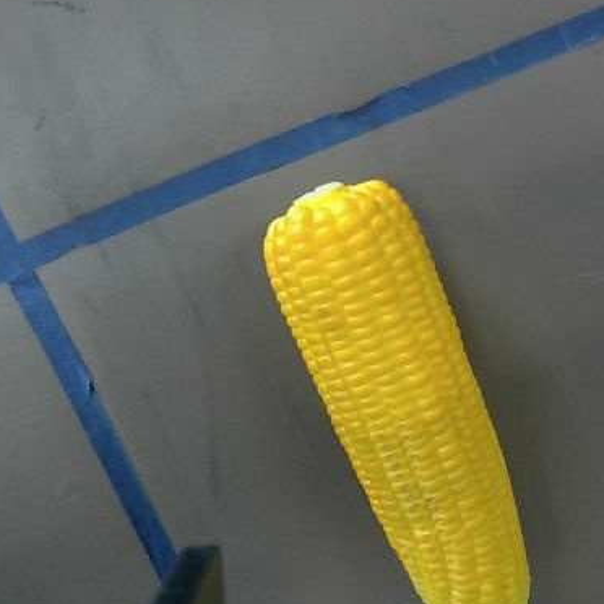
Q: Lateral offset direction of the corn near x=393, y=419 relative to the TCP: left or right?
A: left
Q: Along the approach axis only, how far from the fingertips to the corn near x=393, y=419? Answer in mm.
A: 68 millimeters
